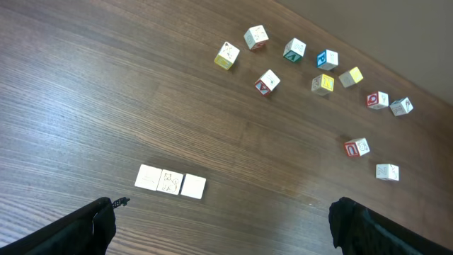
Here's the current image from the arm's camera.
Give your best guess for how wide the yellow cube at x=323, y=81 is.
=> 4.2 centimetres
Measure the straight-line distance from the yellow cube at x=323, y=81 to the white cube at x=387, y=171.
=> 23.1 centimetres
